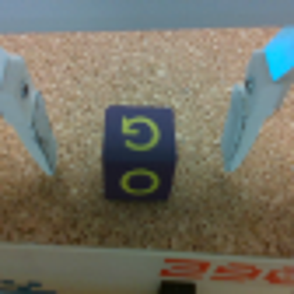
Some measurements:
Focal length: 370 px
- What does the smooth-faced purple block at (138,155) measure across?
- 0.033m.
